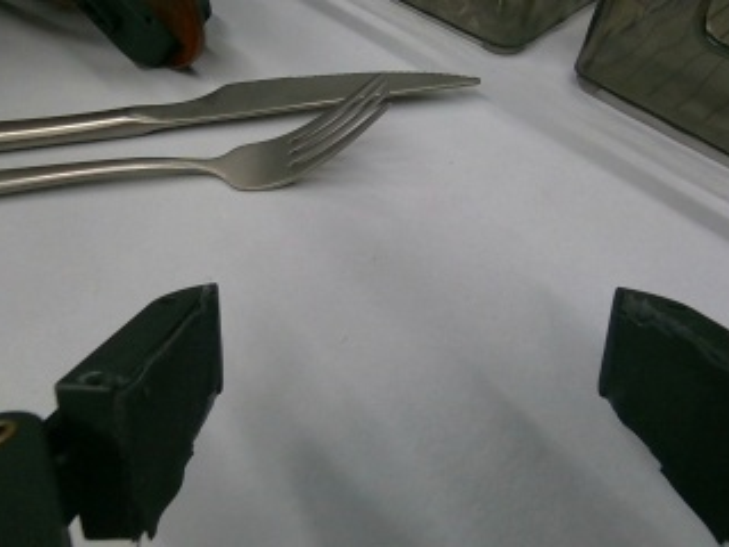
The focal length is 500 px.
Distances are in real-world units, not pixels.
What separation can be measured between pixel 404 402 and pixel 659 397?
0.058 meters

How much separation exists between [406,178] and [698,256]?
0.089 metres

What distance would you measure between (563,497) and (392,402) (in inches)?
1.67

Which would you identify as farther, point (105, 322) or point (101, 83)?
point (101, 83)

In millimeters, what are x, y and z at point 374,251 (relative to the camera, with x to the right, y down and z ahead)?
(3, -6, 147)

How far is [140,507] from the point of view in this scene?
0.201 ft

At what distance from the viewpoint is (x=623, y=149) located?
169mm

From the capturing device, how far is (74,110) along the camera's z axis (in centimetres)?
19.0

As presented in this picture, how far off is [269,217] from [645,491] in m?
0.122

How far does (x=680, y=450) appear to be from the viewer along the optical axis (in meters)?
0.072

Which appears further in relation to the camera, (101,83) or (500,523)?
(101,83)

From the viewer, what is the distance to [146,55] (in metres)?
0.194

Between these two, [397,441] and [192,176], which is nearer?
[397,441]

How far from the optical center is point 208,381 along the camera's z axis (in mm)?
81

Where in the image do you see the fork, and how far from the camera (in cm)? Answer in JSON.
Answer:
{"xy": [254, 165], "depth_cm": 16.6}

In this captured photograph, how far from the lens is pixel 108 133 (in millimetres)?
176

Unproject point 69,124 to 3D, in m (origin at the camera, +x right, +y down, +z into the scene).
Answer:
(-0.106, -0.054, 0.176)

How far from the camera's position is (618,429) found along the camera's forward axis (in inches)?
4.53
